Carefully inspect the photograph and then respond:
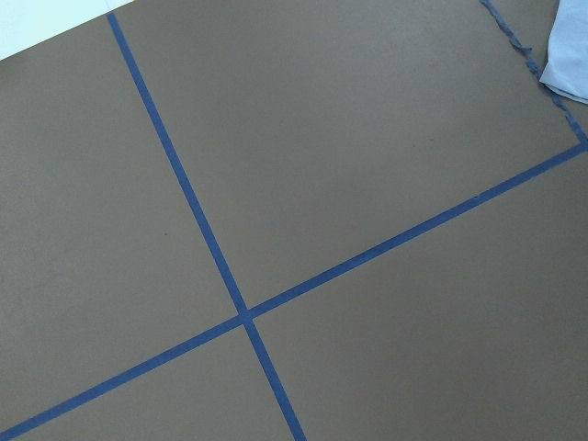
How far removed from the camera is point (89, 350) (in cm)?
42.5

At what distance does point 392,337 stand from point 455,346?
0.196 ft

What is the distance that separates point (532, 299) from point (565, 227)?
8.3 cm

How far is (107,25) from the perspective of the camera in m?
0.513

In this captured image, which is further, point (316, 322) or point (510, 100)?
point (510, 100)

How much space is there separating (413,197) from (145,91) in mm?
324

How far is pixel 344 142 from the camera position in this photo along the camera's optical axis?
0.466 meters

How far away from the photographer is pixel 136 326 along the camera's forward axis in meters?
0.429

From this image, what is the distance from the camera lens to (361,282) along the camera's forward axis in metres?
0.430

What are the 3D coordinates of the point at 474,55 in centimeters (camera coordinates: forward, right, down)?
(48.3, 20.4, -19.0)

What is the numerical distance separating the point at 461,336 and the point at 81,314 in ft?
1.245

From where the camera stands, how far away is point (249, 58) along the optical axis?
49.6cm

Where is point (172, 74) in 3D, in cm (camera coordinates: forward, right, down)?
(49.4, -14.1, -17.1)

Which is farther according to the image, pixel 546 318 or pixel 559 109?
pixel 559 109

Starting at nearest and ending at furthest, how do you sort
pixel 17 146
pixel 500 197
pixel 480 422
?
1. pixel 480 422
2. pixel 500 197
3. pixel 17 146

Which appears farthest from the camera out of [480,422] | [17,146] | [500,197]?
[17,146]

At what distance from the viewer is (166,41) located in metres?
0.504

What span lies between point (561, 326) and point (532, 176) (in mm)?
153

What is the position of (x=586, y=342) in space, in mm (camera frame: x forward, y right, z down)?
(407, 280, 114)

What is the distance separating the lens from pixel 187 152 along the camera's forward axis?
47.1 cm

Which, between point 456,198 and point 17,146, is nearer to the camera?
point 456,198

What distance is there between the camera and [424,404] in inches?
15.80

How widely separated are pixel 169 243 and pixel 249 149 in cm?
13.3
